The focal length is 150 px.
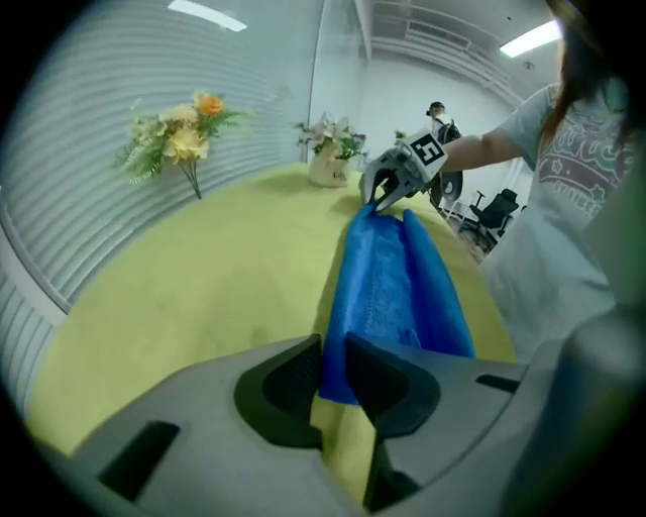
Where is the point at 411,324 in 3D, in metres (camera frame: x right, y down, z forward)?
(0.077, 0.062, 0.125)

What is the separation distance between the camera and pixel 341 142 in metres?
0.313

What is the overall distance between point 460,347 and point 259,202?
1.246ft

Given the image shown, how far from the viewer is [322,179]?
1.285 ft

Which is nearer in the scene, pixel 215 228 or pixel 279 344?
pixel 279 344

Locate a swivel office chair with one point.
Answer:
(498, 212)

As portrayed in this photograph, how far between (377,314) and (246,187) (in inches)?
16.78

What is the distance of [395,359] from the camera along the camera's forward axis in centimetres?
6.3

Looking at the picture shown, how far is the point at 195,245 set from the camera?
0.177 m

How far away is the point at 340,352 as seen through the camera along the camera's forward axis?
10.1 centimetres

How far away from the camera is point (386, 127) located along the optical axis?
2.036 m

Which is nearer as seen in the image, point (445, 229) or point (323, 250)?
point (323, 250)

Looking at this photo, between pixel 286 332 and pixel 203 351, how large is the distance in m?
0.071

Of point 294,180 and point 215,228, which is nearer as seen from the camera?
point 215,228

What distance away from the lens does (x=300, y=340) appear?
3.70 inches

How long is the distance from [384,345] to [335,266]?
0.354 ft

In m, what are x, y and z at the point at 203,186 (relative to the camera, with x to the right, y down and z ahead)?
(-0.319, -0.184, 0.305)

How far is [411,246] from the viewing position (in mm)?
212
